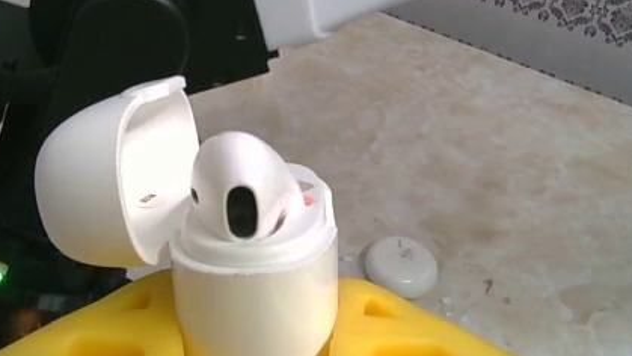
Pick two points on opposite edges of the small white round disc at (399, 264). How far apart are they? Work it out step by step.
Real span ≈ 4.8 cm
Edge pixels: (369, 250), (434, 281)
Span in the image = sqrt((434 - 369)^2 + (281 - 250)^2) = 72 px
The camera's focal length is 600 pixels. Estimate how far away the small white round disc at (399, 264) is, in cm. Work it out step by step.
Distance = focal length * real span / span in the image = 600 * 4.8 / 72 = 40.0 cm
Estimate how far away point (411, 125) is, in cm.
59.6
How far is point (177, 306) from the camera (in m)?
0.07
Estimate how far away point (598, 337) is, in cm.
39.0
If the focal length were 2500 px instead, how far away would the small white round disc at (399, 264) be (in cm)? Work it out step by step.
Distance = focal length * real span / span in the image = 2500 * 4.8 / 72 = 166.7 cm
